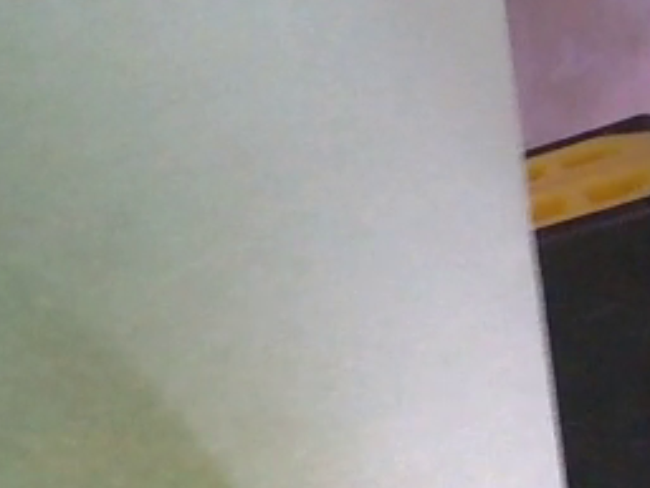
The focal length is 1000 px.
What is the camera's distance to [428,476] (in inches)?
4.04

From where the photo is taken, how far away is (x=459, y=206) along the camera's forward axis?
0.324 ft

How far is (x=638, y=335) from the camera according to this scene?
0.131 meters

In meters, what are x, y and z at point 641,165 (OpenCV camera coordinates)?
(0.046, -0.011, 0.143)

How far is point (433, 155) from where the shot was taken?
3.80 inches

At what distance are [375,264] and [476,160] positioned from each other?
15 mm

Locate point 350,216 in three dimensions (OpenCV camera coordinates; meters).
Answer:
(0.002, -0.003, 0.094)

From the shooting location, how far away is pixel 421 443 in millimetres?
101

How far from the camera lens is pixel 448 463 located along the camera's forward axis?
4.06 inches

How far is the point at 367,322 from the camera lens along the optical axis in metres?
0.097

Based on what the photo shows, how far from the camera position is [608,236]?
12.7cm

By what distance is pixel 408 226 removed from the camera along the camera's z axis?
0.097 metres

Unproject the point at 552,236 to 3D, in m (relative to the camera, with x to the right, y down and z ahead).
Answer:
(0.029, -0.001, 0.128)
